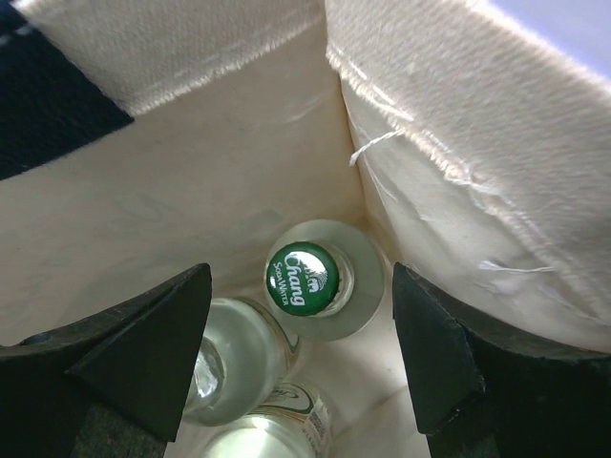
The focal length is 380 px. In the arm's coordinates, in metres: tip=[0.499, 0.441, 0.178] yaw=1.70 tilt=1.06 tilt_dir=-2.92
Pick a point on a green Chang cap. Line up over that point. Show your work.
Green Chang cap: pixel (303, 277)
Where the gripper would land: (299, 273)
Gap right in the image ≈ 0.005 m
Gap up in the image ≈ -0.002 m
Image right, in the arm's axes = (cos(yaw), sin(yaw)) = (cos(1.70), sin(1.70)) = (-0.129, 0.992)
Image up, in the arm's axes = (-sin(yaw), cos(yaw)) = (-0.992, -0.129)
Move = gap right × image right + gap up × image up = 0.005 × (-0.129, 0.992) + (-0.002) × (-0.992, -0.129) = (0.001, 0.005) m
Goal = tip + move = (0.499, 0.441) + (0.001, 0.005) = (0.500, 0.446) m
Distance to move = √(0.001² + 0.005²) = 0.005 m
Lined up already (within 0.02 m)? 0.005 < 0.02, so yes
